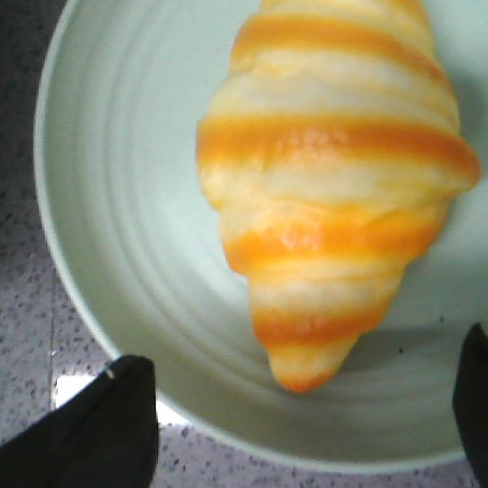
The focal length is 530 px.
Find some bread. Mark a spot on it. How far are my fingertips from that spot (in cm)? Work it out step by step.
Where the fingertips would meet: at (305, 390), depth ≈ 11.7 cm
Bread: at (334, 158), depth ≈ 13.6 cm
Ahead = object depth − fingertip depth = 13.6 − 11.7 = 1.9 cm
Right of the fingertips ≈ 0.8 cm
Down from the fingertips ≈ -5.4 cm
Total distance = √(ahead² + right² + down²) = √(1.9² + 0.8² + (-5.4)²) = 5.8 cm
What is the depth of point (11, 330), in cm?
19.7
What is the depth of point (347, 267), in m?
0.144
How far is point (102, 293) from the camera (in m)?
0.170
